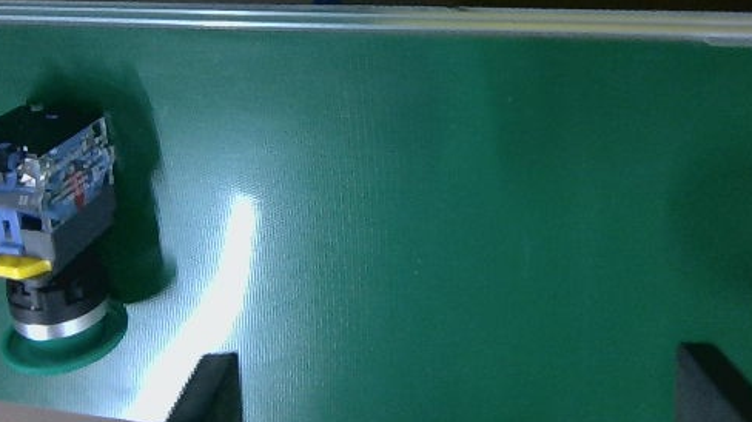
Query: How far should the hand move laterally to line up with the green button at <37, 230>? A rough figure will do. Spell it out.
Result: left twelve centimetres
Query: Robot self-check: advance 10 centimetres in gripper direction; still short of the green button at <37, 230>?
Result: no
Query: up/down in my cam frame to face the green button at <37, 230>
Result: up
